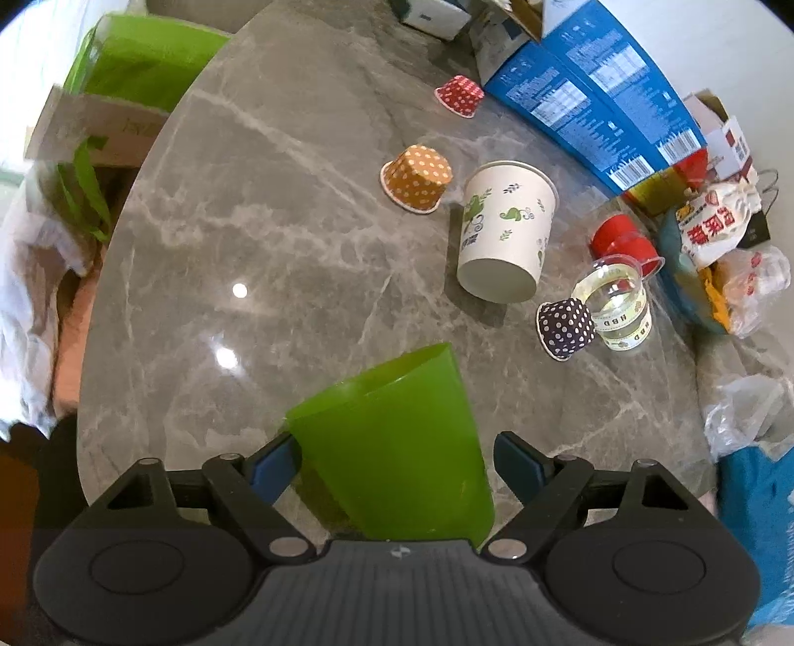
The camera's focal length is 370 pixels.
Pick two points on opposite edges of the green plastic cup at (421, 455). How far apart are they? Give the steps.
Real size ≈ 6.0 cm
Edge pixels: (325, 487), (478, 437)
Size in pixels = sqrt((478 - 325)^2 + (487 - 437)^2) = 161 px
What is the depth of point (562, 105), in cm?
37.9
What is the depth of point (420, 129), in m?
0.28
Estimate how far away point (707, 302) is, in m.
0.42
